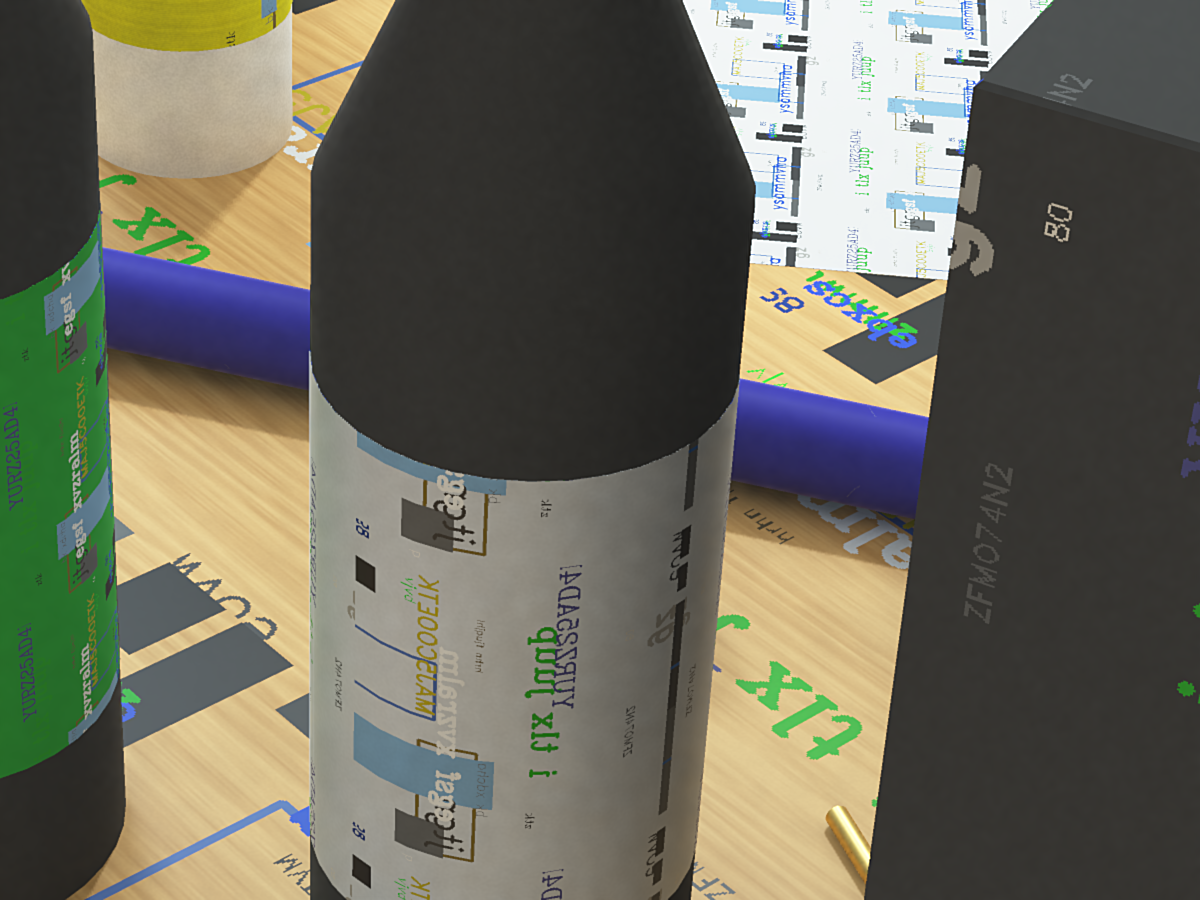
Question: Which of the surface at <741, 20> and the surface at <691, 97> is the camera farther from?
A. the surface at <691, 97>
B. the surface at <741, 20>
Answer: B.

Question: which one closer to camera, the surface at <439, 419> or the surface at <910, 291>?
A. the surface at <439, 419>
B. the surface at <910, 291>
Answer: A.

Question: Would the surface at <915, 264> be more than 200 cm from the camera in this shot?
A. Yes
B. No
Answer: B.

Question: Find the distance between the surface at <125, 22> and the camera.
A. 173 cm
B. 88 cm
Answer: B.

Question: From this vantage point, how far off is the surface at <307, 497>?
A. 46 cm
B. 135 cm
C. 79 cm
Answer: C.

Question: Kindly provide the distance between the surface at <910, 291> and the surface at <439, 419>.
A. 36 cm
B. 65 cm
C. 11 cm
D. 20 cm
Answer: A.

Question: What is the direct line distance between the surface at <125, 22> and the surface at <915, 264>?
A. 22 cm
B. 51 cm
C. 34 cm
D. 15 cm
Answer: A.

